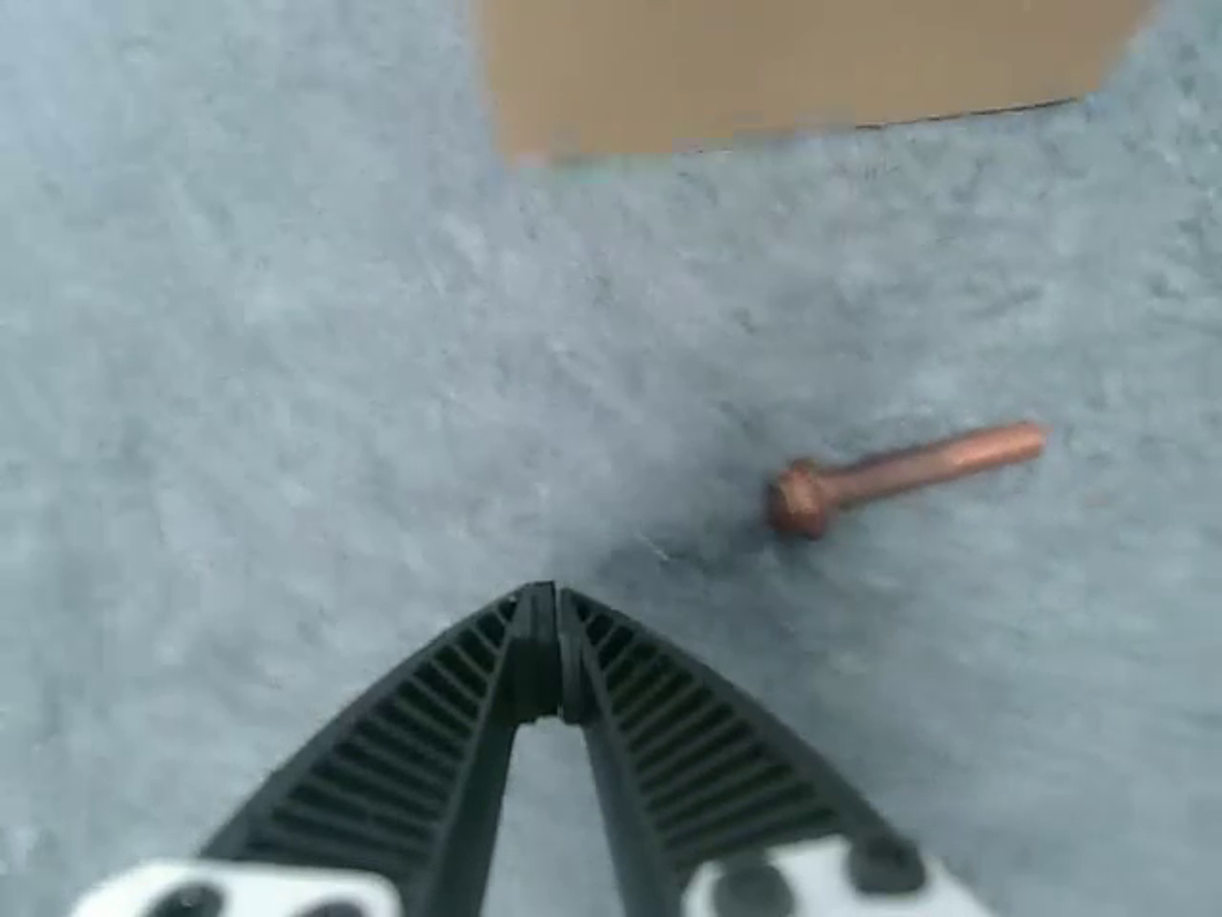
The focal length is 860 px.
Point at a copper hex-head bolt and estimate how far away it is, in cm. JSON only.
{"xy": [808, 495], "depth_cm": 20.8}
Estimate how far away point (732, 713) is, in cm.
9.8
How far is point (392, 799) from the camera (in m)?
0.088
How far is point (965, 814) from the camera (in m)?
0.200
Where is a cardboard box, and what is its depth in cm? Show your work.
Location: (587, 75)
Edge pixels: (489, 80), (1100, 80)
Span in the image = 1100 − 489 = 611 px
Real span ≈ 18.5 cm
Distance = focal length × real span ÷ span in the image = 860 × 18.5 ÷ 611 = 26.0 cm
